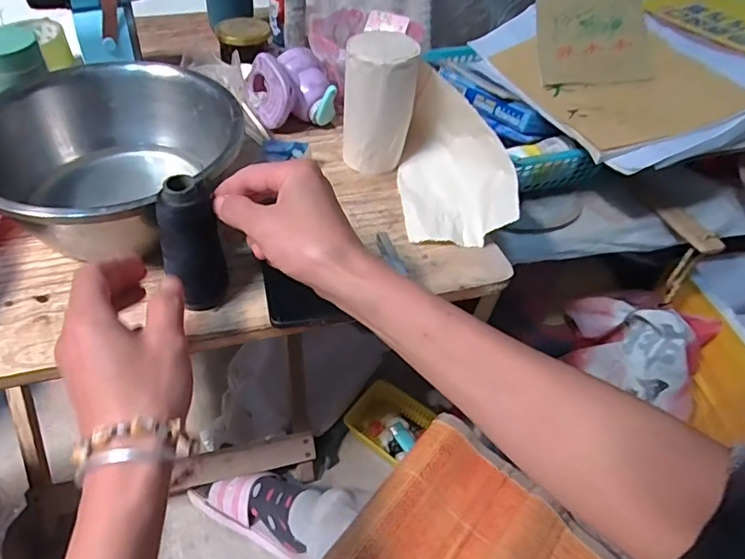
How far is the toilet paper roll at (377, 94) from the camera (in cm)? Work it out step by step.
Opposite edges: (384, 31), (378, 174)
Real size: about 14.0 cm
Size in the image = sqrt((384 - 378)^2 + (174 - 31)^2) = 143 px
Focal length: about 520 px
Depth = focal length * real size / size in the image = 520 * 14.0 / 143 = 50.9 cm
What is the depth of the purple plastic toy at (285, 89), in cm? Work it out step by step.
Opposite edges: (246, 89), (337, 89)
Real size: about 10.1 cm
Size in the image = 337 - 246 = 91 px
Depth = focal length * real size / size in the image = 520 * 10.1 / 91 = 57.7 cm
